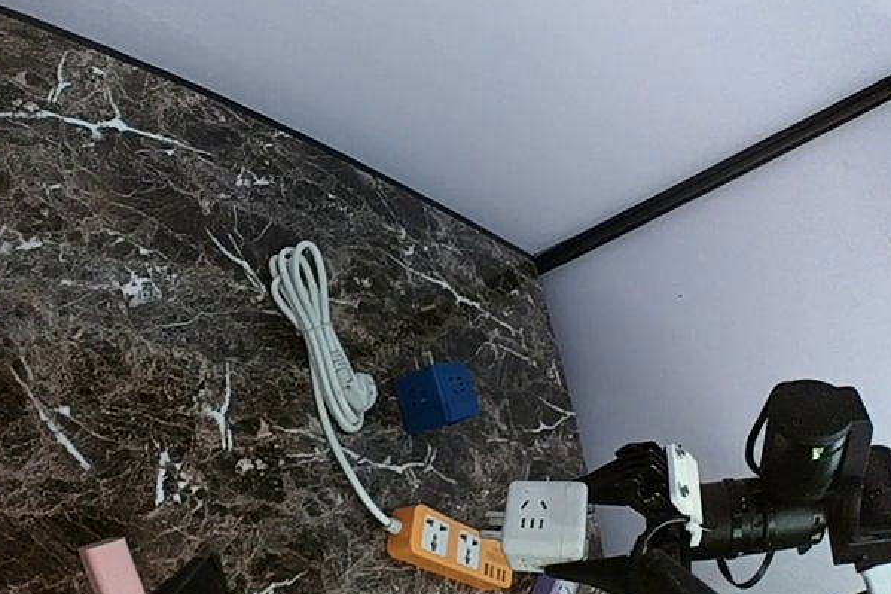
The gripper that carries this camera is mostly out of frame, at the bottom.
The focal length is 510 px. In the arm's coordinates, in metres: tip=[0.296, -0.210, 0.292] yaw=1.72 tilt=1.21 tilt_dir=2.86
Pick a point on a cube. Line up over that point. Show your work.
Cube: at (546, 523)
Where the gripper would land: (115, 580)
Gap right in the image ≈ 0.231 m
Gap up in the image ≈ 0.058 m
Image right, in the arm's axes = (cos(yaw), sin(yaw)) = (cos(1.72), sin(1.72)) = (-0.149, 0.989)
Image up, in the arm's axes = (-sin(yaw), cos(yaw)) = (-0.989, -0.149)
Move = gap right × image right + gap up × image up = 0.231 × (-0.149, 0.989) + 0.058 × (-0.989, -0.149) = (-0.092, 0.220) m
Goal = tip + move = (0.296, -0.210) + (-0.092, 0.220) = (0.204, 0.010) m
Length of the move = √((-0.092)² + 0.220²) = 0.238 m
Lined up before moving (within 0.02 m)? 0.238 ≥ 0.02, so no
